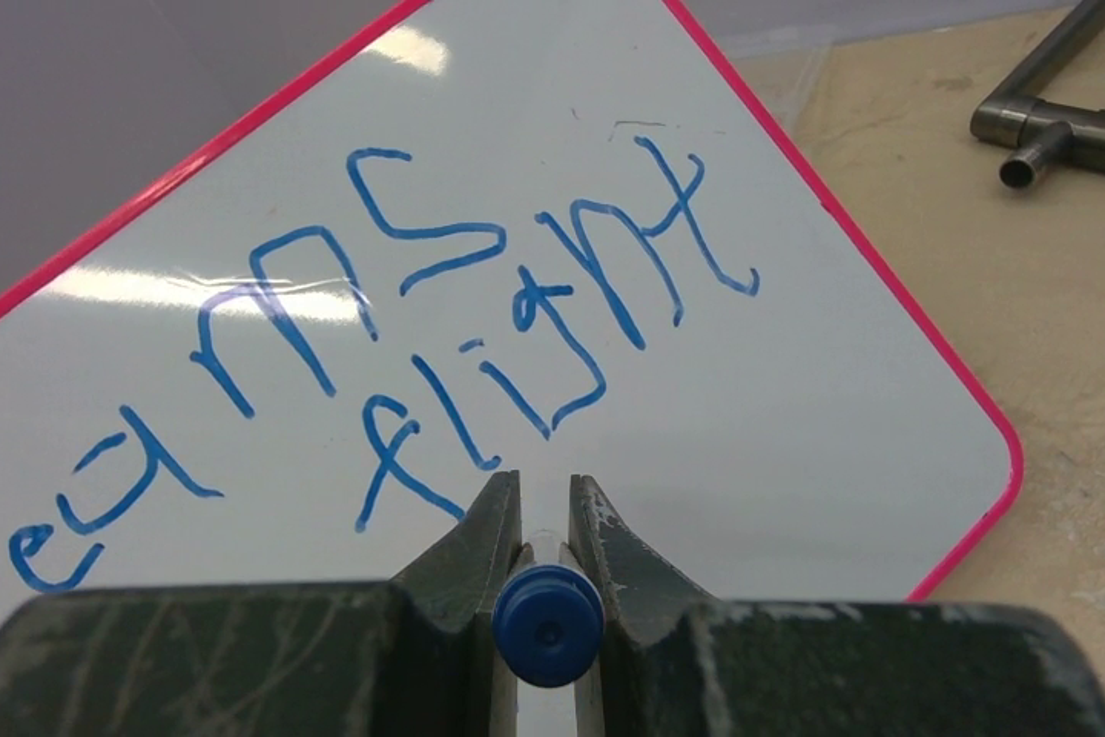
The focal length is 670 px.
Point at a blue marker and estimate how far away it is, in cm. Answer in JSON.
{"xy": [547, 621], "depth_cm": 7.4}
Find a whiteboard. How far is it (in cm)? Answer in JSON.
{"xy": [505, 260], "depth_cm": 23.7}
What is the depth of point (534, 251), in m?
0.239
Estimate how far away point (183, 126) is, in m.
0.755
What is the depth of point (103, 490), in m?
0.214
